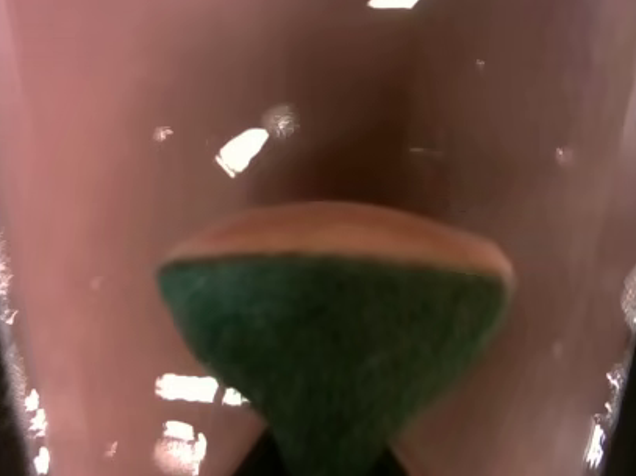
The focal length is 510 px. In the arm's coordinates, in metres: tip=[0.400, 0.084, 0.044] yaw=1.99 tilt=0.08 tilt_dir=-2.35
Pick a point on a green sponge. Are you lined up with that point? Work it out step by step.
Green sponge: at (339, 336)
Spot straight below the gripper: (324, 325)
Gap right in the image: about 0.004 m
Gap up in the image: about 0.031 m (measured parallel to the ground, though from here the point appears below the landing spot)
Image right, in the arm's axes = (cos(yaw), sin(yaw)) = (cos(1.99), sin(1.99)) = (-0.407, 0.913)
Image up, in the arm's axes = (-sin(yaw), cos(yaw)) = (-0.913, -0.407)
Move = gap right * image right + gap up * image up = 0.004 * (-0.407, 0.913) + 0.031 * (-0.913, -0.407) = (-0.030, -0.009) m
New position = tip + move = (0.400, 0.084) + (-0.030, -0.009) = (0.370, 0.075) m
Distance to move = sqrt((-0.030)^2 + (-0.009)^2) = 0.031 m
Lined up (within 0.02 m)? 0.031 >= 0.02, so no
